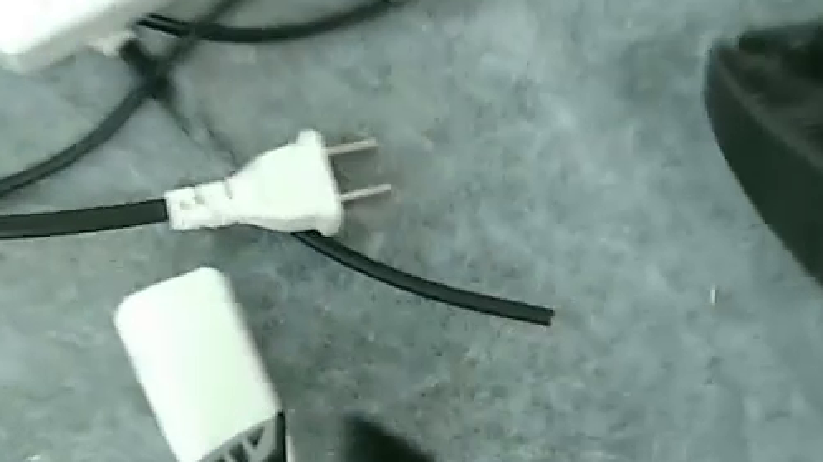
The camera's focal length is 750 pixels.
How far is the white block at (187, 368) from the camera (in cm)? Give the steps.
Actual size ≈ 2.7 cm
Edge pixels: (142, 388), (252, 341)
Size in pixels = √((252 - 142)² + (388 - 341)²) = 120 px
Distance from the camera = focal length × actual size / size in pixels = 750 × 2.7 / 120 = 16.9 cm
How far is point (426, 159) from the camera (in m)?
0.20
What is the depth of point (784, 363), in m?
0.20
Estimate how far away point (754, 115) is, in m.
0.15
